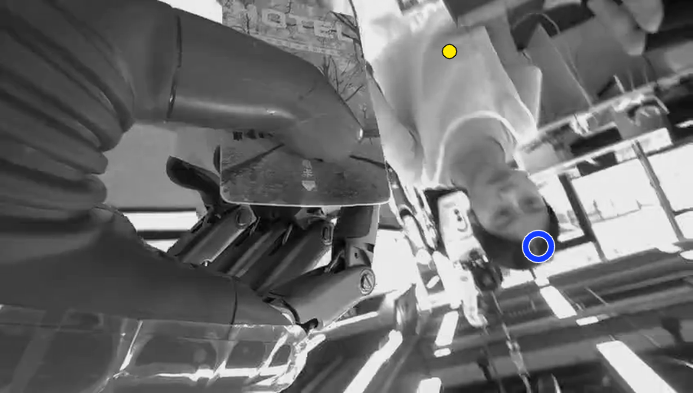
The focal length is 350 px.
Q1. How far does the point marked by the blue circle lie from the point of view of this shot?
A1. ~0.756 m.

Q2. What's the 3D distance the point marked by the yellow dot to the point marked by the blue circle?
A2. ~0.500 m.

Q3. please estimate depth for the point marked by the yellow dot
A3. ~0.862 m.

